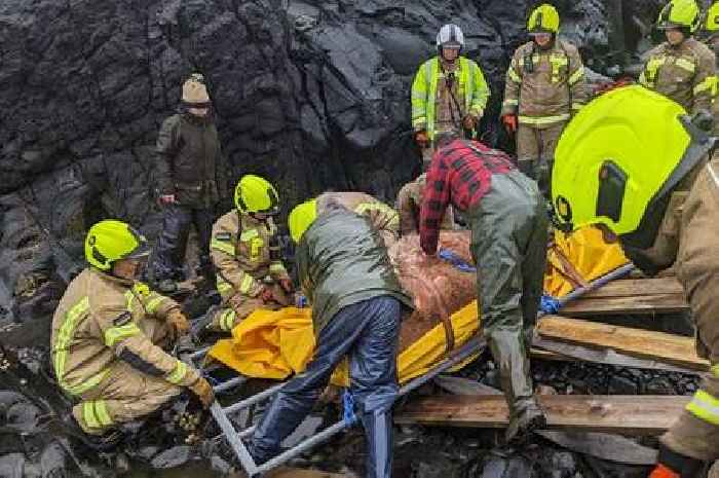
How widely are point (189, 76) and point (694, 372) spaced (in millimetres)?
5719

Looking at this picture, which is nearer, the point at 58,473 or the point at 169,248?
the point at 58,473

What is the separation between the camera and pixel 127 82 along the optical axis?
7223 mm

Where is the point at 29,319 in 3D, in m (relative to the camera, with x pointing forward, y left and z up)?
(6.35, 3.13, -0.76)

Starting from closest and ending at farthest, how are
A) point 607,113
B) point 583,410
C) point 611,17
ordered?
point 607,113 < point 583,410 < point 611,17

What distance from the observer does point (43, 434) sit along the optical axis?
4.86m

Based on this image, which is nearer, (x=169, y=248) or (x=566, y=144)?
(x=566, y=144)

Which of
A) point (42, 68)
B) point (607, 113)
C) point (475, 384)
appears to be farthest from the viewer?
point (42, 68)

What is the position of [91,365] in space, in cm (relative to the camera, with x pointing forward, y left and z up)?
(445, 178, -84)

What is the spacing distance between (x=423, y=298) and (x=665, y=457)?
235 cm

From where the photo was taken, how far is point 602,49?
11.0 metres

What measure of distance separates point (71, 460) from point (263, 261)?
214 cm

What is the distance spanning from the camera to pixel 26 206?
23.4ft

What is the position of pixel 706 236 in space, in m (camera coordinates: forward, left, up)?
(2.00, -1.04, 0.01)

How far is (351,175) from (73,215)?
3.29 meters

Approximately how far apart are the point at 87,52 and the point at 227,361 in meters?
3.96

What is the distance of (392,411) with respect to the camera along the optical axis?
4.61 metres

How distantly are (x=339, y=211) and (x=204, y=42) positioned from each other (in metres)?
4.07

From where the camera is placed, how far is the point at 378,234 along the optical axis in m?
4.16

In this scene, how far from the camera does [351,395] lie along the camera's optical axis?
4184 mm

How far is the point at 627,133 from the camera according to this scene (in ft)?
7.64

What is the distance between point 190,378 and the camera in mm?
4461

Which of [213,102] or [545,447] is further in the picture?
[213,102]
